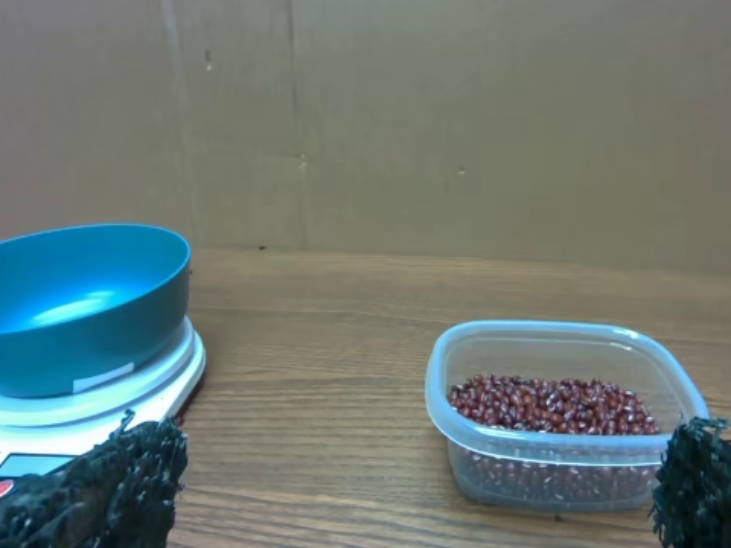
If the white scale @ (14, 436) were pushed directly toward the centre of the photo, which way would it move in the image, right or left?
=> right
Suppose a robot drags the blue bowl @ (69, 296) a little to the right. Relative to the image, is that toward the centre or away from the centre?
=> toward the centre
